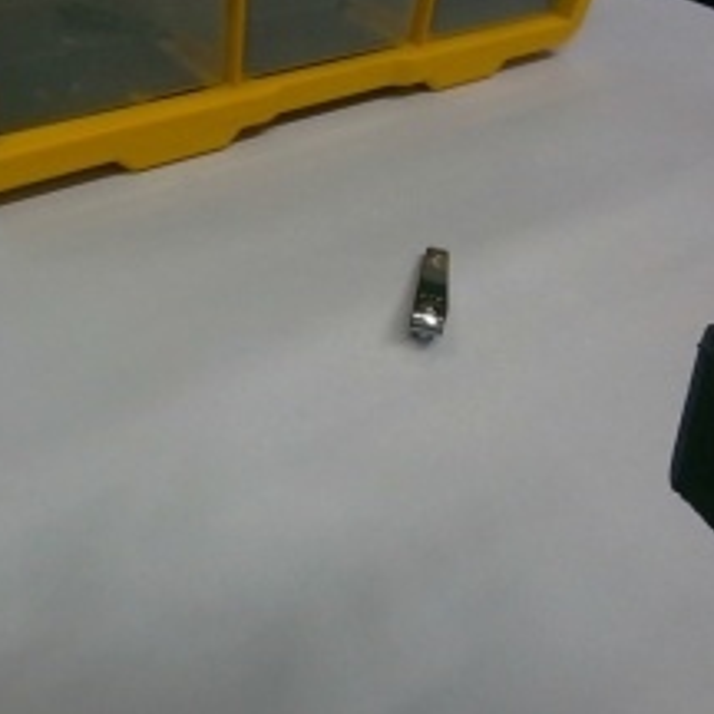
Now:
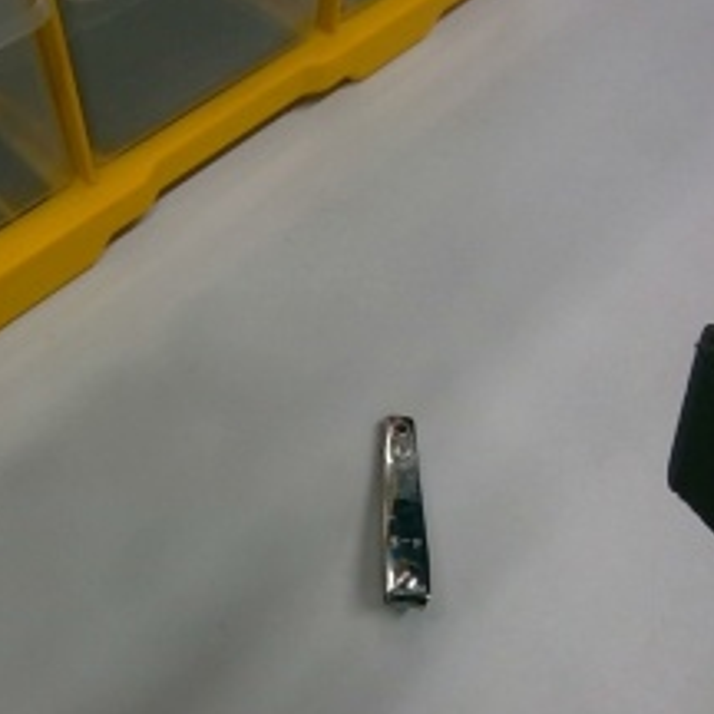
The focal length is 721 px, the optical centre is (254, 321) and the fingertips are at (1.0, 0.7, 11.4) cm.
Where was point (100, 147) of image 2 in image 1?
[248, 64]
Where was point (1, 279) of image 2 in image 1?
[166, 121]
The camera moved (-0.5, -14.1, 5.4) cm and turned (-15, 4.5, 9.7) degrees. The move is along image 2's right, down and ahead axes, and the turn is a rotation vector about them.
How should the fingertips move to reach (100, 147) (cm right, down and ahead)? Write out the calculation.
Same point in image 1: (248, 64)
Lens distortion: small
Without the rotation = (248, 64) rotated by (15, -4.5, -9.7) degrees = (119, -168)
Disparity in y = -168 - 147 = -315 px
Pixels from centre = -168 - 321 = -489 px
Depth = (focal length * move down - pixels from centre * move ahead) / disparity = (721 * (-14.1) - (-489) * 5.4) / (-315) = (-10166.1 - (-2640.6)) / (-315) = -7525.5 / (-315) = 23.9 cm
Right of the camera = (x - centre x) * depth / focal length = (100 - 254) * 23.9 / 721 = -5.1 cm
Down from the camera = (y - centre y) * depth / focal length = (147 - 321) * 23.9 / 721 = -5.8 cm
From the fingertips = (right, down, depth) - fingertips = (-5.1, -5.8, 23.9) - (1.0, 0.7, 11.4) = (-6.1, -6.5, 12.5) cm
Between the fingers? no
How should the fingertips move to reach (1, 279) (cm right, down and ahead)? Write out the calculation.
Same point in image 1: (166, 121)
Lens distortion: small
Without the rotation = (166, 121) rotated by (15, -4.5, -9.7) degrees = (40, -82)
Disparity in y = -82 - 279 = -361 px
Pixels from centre = -82 - 321 = -403 px
Depth = (focal length * move down - pixels from centre * move ahead) / disparity = (721 * (-14.1) - (-403) * 5.4) / (-361) = (-10166.1 - (-2176.2)) / (-361) = -7989.9 / (-361) = 22.1 cm
Right of the camera = (x - centre x) * depth / focal length = (1 - 254) * 22.1 / 721 = -7.8 cm
Down from the camera = (y - centre y) * depth / focal length = (279 - 321) * 22.1 / 721 = -1.3 cm
From the fingertips = (right, down, depth) - fingertips = (-7.8, -1.3, 22.1) - (1.0, 0.7, 11.4) = (-8.8, -2.0, 10.7) cm
Between the fingers? no
